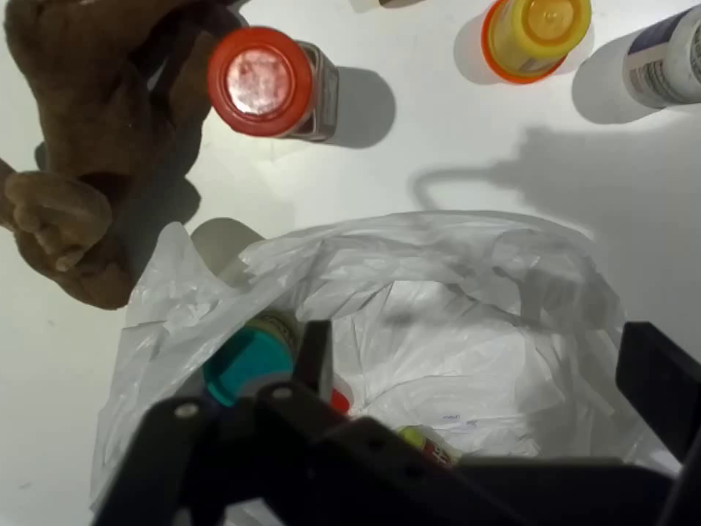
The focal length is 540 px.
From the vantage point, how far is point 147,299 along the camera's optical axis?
33.1 centimetres

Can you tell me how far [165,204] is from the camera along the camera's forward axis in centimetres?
34.6

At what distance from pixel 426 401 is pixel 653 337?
23.0cm

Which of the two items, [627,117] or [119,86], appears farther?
[627,117]

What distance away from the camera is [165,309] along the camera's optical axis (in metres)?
0.303

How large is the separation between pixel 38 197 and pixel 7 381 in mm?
201

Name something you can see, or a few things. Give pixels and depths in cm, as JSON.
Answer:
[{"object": "teal lid", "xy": [247, 362], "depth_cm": 30.9}]

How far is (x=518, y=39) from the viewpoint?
0.859ft

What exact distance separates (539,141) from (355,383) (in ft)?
0.634

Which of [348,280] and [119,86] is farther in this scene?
[348,280]

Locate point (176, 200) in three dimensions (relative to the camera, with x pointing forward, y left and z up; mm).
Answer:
(345, 110, 39)

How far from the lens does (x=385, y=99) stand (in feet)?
1.048

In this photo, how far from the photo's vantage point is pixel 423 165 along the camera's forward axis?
1.069 ft

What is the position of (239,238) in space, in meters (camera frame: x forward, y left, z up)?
(0.347, 0.071, 0.016)

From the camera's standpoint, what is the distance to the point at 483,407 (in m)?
0.353

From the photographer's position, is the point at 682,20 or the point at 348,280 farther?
the point at 348,280

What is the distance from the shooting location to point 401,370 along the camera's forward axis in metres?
0.354

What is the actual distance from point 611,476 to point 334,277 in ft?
0.730
